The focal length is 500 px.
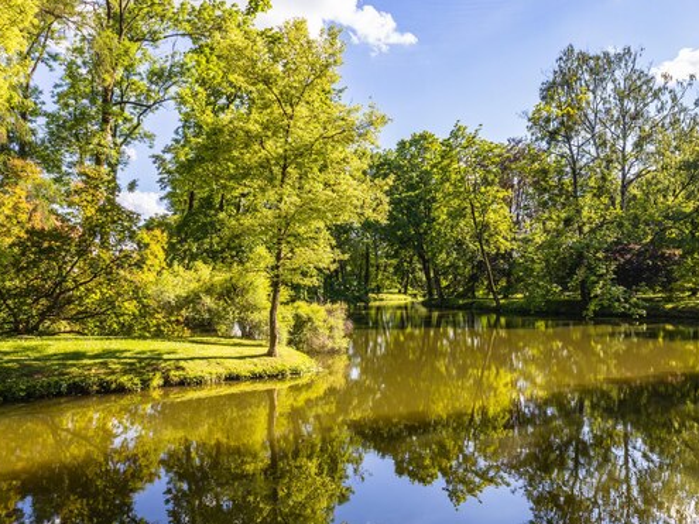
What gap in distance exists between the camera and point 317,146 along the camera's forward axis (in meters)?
15.4

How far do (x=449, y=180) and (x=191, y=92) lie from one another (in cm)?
2150

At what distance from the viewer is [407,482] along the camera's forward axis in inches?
314

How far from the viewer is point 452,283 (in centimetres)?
5595

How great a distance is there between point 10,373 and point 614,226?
35.6 meters

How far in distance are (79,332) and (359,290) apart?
80.8 ft

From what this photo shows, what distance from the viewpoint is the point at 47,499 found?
7160 mm

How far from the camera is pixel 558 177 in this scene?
38.5 meters

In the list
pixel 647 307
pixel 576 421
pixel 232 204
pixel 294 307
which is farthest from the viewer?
pixel 647 307

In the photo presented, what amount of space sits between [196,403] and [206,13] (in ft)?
54.4

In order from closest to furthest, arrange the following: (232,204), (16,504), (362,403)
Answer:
1. (16,504)
2. (362,403)
3. (232,204)

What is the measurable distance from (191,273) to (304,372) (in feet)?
20.9

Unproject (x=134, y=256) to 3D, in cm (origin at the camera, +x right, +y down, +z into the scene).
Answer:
(-680, -18, 1647)

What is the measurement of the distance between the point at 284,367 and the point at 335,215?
4870 millimetres

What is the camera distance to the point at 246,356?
51.9 feet

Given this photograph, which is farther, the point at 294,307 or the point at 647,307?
the point at 647,307

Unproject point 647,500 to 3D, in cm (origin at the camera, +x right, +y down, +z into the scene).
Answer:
(410, 328, 674)

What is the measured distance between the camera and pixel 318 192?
591 inches

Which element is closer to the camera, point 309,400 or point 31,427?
point 31,427

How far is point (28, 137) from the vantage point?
18.8 metres

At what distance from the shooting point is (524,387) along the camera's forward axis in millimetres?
13838

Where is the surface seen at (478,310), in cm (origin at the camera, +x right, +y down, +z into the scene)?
(1074, 400, 4157)

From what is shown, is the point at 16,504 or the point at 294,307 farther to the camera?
the point at 294,307
